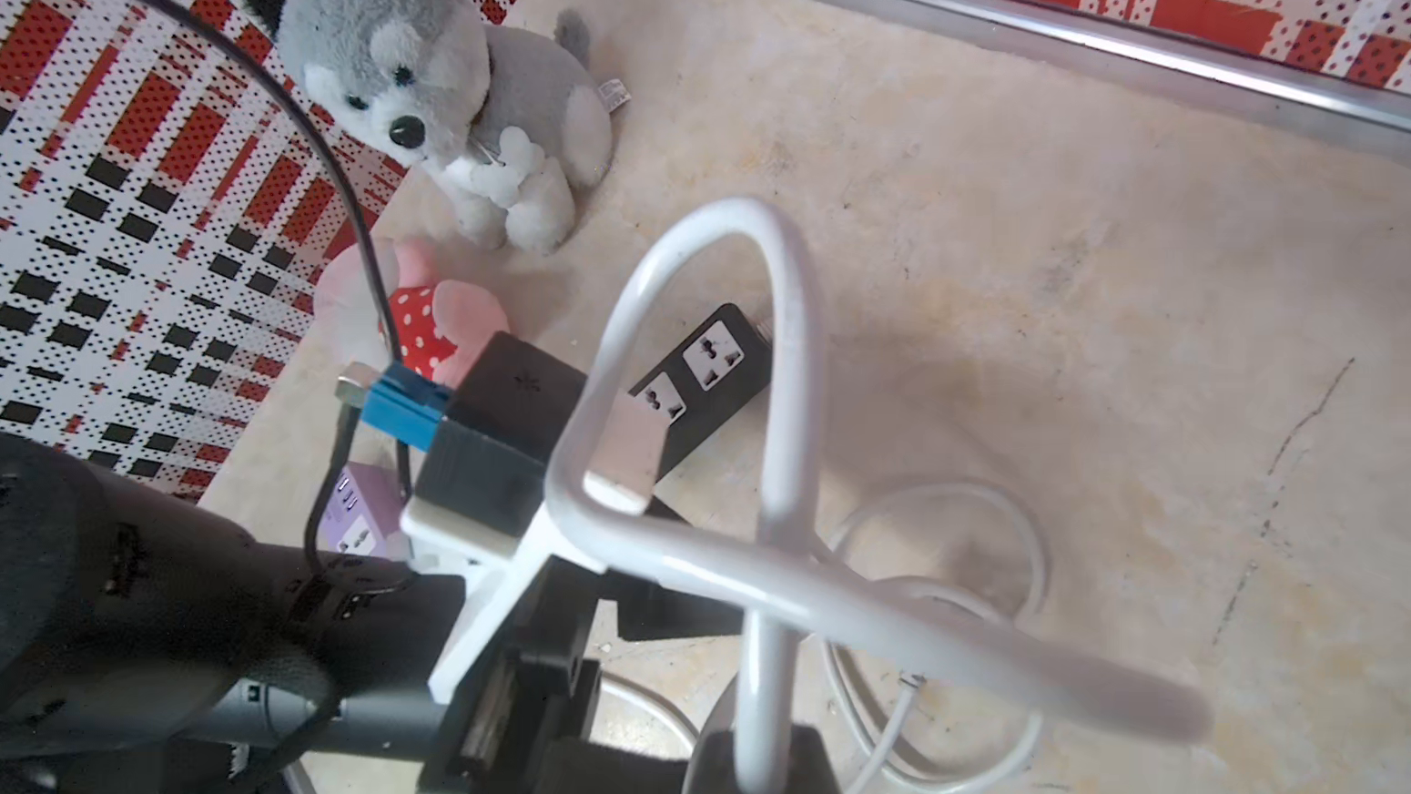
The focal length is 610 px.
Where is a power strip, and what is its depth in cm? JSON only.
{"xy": [716, 368], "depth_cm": 39.7}
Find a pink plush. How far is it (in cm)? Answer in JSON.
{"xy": [450, 315], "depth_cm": 46.3}
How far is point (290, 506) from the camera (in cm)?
58.2
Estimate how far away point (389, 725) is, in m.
0.180
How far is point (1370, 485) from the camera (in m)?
0.282
